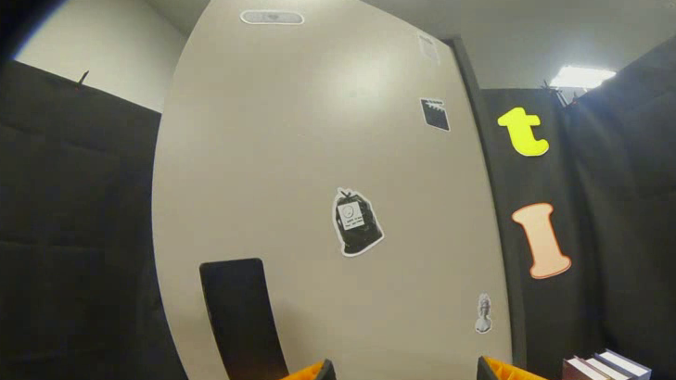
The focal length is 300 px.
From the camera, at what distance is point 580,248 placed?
0.840 meters

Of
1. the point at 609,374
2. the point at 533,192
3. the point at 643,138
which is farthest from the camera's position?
the point at 533,192

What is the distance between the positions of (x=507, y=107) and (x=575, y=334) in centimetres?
112.2

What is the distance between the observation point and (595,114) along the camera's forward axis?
0.872m

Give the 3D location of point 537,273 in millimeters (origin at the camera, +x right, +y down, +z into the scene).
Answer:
(693, 325, 861)

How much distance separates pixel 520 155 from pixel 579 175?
0.888 feet

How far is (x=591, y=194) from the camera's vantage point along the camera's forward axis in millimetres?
876

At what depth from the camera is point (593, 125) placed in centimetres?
89.0

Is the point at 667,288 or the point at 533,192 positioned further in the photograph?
the point at 533,192

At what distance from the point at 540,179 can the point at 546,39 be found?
4.398 ft

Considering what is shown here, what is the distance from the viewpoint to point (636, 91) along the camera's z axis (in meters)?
0.625

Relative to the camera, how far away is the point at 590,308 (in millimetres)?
742

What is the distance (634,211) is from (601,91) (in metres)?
0.592

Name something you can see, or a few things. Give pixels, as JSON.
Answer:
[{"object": "closed pale cabinet door", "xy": [328, 259]}]

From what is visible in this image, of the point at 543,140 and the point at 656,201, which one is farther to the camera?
the point at 543,140

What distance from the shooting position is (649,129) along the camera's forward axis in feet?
1.926

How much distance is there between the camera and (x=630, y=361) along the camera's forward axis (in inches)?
10.52

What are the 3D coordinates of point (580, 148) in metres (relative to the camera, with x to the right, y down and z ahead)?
(0.969, -0.247, 0.959)
